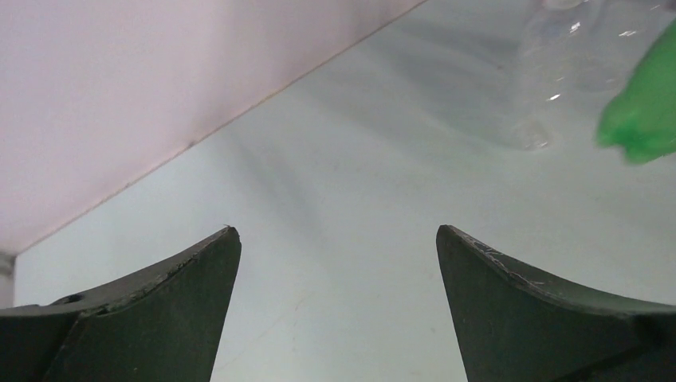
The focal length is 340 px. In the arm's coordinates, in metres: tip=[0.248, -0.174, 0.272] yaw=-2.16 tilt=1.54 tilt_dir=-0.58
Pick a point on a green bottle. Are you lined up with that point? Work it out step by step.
Green bottle: at (637, 125)
Going straight down, the gripper lands at: (400, 358)
Error right in the image ≈ 0.208 m
Error up in the image ≈ 0.116 m
Image right, in the arm's axes = (cos(yaw), sin(yaw)) = (cos(-2.16), sin(-2.16)) = (-0.556, -0.831)
Image up, in the arm's axes = (-sin(yaw), cos(yaw)) = (0.831, -0.556)
Move = error right × image right + error up × image up = 0.208 × (-0.556, -0.831) + 0.116 × (0.831, -0.556) = (-0.019, -0.237) m
Target = tip + move = (0.248, -0.174) + (-0.019, -0.237) = (0.229, -0.411) m
Distance to move = √((-0.019)² + (-0.237)²) = 0.238 m
Lined up (within 0.02 m)? 0.238 ≥ 0.02, so no
